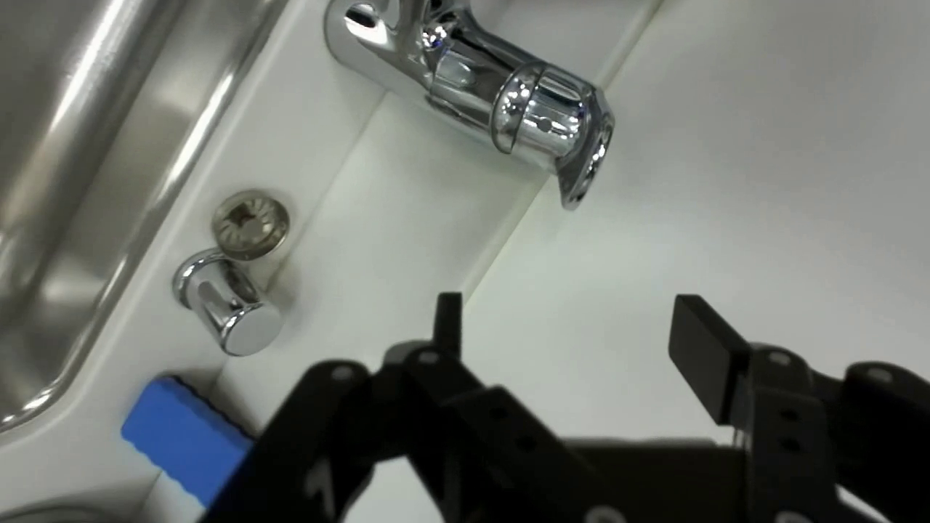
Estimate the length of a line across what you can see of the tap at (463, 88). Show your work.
True size ≈ 5.1 cm
Endpoints: (445, 118), (498, 36)
Apparent size = sqrt((498 - 445)^2 + (118 - 36)^2) = 98 px
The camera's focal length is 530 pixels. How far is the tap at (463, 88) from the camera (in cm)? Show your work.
Distance = focal length * true size / apparent size = 530 * 5.1 / 98 = 27.6 cm
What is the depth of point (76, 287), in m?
0.38
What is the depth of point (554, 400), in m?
0.34
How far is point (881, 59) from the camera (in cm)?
26.7
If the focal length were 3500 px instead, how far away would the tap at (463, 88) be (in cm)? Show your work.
Distance = focal length * true size / apparent size = 3500 * 5.1 / 98 = 182.1 cm
